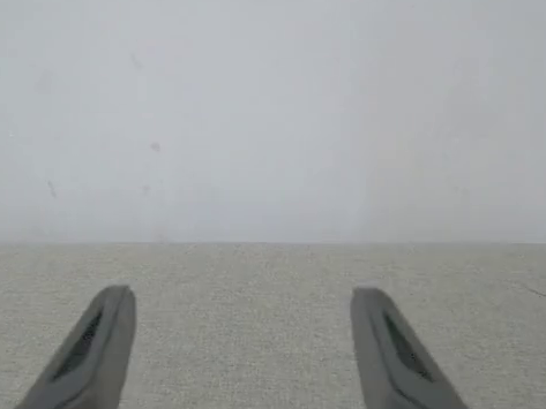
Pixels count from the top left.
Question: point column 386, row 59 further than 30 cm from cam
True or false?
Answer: true

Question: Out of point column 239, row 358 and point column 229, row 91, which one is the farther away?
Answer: Point column 229, row 91 sits farther back.

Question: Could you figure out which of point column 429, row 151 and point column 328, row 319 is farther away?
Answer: Point column 429, row 151 is deeper.

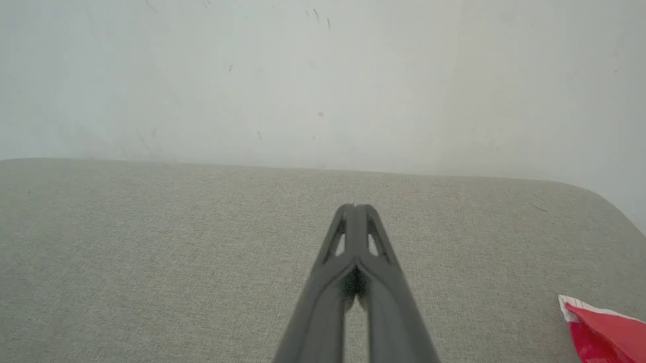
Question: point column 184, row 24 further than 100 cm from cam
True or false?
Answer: false

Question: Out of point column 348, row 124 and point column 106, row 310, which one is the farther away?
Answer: Point column 348, row 124 sits farther back.

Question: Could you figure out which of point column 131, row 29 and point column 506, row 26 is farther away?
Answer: Point column 131, row 29 is deeper.

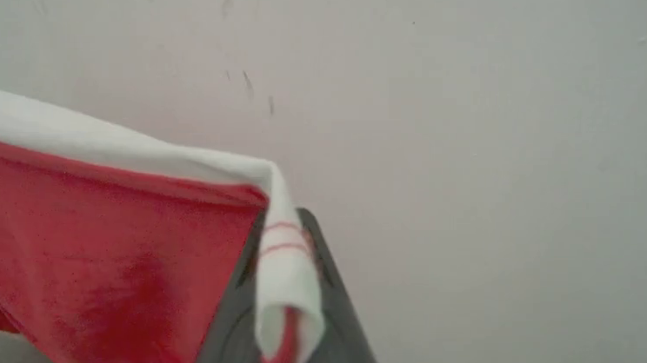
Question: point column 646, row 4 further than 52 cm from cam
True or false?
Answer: false

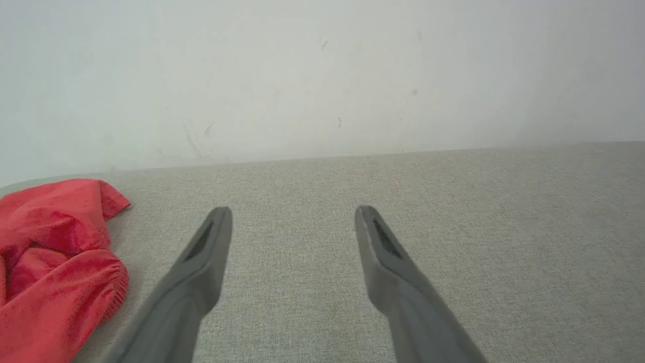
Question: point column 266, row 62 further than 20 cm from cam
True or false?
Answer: true

